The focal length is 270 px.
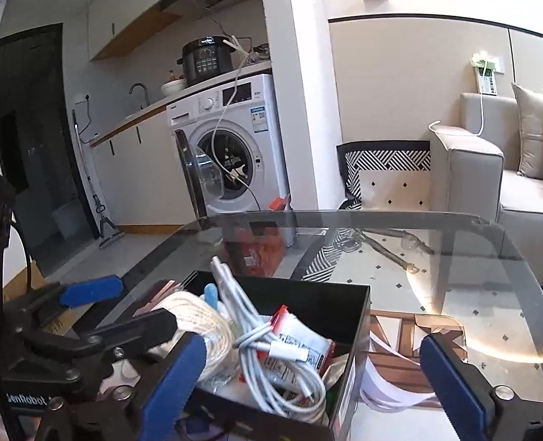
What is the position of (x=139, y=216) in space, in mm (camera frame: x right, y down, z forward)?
(-1054, -67, 1993)

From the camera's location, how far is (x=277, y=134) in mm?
1167

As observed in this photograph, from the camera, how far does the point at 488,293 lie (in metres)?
0.252

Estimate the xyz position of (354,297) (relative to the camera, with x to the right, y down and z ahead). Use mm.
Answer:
(64, 59, 199)

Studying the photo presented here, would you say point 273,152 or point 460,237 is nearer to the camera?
point 460,237

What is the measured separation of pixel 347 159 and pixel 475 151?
0.955 metres

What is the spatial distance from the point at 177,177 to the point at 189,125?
0.441 meters

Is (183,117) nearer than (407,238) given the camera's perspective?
No

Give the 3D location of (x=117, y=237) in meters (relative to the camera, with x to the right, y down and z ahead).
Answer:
(-1.348, 0.099, 2.112)

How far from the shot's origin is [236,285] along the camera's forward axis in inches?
6.54

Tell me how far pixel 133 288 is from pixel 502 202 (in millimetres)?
1030

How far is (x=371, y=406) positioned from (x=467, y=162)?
2.465ft

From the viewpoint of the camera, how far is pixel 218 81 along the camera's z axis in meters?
1.180

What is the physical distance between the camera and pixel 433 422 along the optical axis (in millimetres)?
134

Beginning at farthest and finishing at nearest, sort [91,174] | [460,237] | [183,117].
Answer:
[91,174] > [183,117] > [460,237]

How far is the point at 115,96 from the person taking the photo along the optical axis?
2.038 metres

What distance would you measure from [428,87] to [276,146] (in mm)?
903

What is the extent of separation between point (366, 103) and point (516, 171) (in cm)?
91.3

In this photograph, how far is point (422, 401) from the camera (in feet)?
0.504

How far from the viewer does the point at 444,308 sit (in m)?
0.255

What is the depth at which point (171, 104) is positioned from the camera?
1293 millimetres

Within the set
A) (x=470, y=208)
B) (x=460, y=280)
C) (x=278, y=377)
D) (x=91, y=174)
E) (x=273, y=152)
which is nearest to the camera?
(x=278, y=377)

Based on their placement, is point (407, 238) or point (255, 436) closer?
point (255, 436)
